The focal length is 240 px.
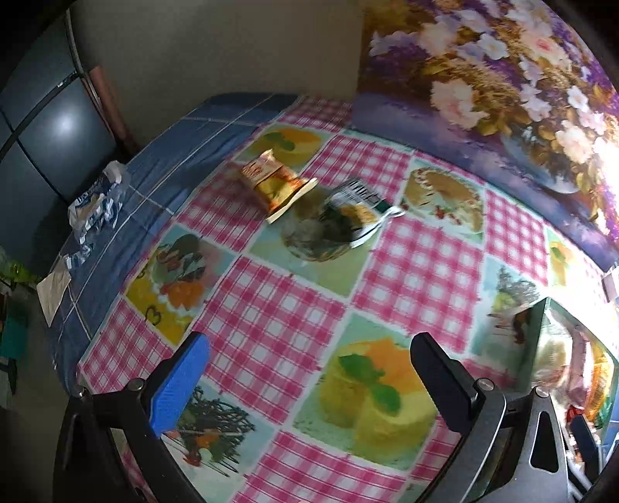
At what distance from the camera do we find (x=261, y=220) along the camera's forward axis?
0.266 m

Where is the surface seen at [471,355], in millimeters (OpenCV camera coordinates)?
(155, 86, 175)

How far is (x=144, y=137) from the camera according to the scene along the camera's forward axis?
87.3 centimetres

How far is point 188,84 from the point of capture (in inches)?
20.21

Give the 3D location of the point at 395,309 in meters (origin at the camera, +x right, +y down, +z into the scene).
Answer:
(0.080, 0.040, 0.206)

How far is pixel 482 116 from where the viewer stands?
0.214 metres

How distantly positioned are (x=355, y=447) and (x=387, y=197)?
26.4 cm

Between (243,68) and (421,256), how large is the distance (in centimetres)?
58.6

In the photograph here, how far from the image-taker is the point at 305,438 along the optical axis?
0.159 metres

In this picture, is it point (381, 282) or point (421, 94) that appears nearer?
point (381, 282)

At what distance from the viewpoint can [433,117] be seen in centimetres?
26.0

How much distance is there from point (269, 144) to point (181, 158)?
171 millimetres

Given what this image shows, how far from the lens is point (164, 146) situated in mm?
394

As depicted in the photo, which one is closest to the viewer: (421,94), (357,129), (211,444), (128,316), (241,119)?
(211,444)

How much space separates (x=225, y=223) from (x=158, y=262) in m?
0.101

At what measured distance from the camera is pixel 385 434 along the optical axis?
154 millimetres

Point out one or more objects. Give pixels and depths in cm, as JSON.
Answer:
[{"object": "checked bench", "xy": [418, 271], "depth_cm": 22.0}, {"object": "orange snack packet", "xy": [277, 186], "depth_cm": 24.8}, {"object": "dark packet", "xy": [354, 213], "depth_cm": 22.2}]

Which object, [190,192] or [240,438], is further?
[190,192]
